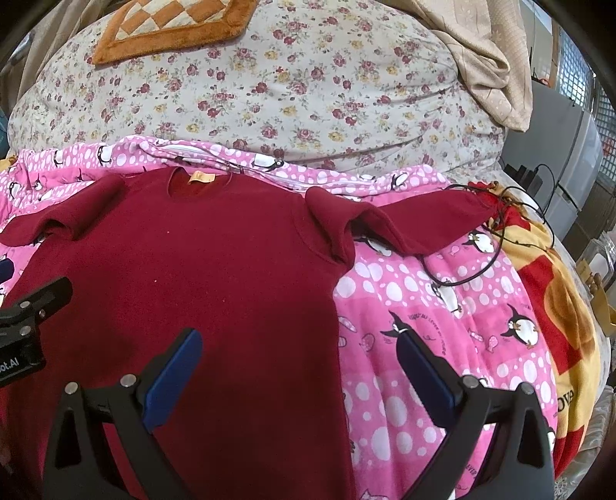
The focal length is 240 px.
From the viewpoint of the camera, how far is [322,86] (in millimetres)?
369

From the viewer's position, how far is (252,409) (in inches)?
4.83

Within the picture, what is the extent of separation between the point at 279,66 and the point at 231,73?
9.5cm

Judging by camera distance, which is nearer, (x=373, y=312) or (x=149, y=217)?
(x=373, y=312)

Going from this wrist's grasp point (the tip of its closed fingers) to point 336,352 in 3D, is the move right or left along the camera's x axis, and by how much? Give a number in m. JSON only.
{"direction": "right", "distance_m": 0.026}

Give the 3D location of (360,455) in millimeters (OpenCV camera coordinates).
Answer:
(40, 123, 109)

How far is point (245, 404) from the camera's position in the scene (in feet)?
0.408

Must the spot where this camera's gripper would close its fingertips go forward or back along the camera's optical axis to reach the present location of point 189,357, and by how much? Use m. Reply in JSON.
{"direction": "back", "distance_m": 0.039}

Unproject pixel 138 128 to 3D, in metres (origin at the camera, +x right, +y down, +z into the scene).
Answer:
(-0.311, -0.263, 0.326)

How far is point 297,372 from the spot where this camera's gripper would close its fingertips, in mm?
39

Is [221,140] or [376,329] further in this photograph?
[221,140]

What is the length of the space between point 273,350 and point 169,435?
94 mm

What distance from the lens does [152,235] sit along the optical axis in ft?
0.730

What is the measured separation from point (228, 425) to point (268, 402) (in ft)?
0.098

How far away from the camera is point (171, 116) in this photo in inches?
13.28

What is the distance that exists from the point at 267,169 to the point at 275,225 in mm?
148

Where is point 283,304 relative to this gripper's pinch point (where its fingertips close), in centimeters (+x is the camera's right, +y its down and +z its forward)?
(-1.2, -0.5, 5.3)

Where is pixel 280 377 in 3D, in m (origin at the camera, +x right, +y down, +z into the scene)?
(-0.011, 0.074, 0.140)

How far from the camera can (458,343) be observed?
0.567 ft

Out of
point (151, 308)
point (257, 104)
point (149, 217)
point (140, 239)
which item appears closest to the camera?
point (151, 308)

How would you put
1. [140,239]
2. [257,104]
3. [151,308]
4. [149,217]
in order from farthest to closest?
[257,104] > [149,217] > [140,239] > [151,308]

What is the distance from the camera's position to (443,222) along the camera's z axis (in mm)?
285

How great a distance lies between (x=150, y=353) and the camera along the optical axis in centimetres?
13.2

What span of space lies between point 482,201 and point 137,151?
1.986ft

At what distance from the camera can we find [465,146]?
0.415 metres

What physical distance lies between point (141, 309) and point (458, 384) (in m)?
0.202

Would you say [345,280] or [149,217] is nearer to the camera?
[345,280]
